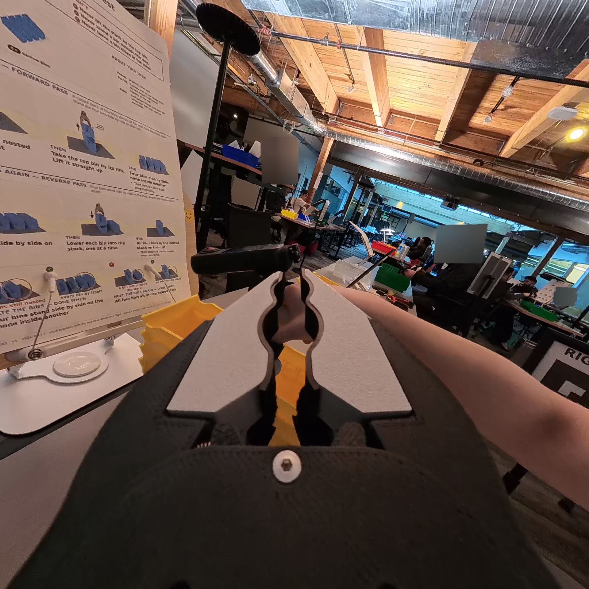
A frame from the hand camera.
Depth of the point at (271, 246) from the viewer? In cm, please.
The z-distance from the camera to the point at (271, 246) is 28.3 cm.
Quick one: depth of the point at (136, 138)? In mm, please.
Looking through the camera, the point at (136, 138) is about 367 mm away.
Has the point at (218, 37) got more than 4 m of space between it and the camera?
no
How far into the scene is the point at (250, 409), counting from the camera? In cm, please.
The z-distance from the camera to the point at (250, 409) is 7.1 cm.
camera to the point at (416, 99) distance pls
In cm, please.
The estimated depth of the point at (416, 99) from the camera is 463.4 cm.
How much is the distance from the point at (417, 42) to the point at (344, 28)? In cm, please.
The distance separating the point at (417, 42) and the point at (344, 28) is roughly 103.6 cm.
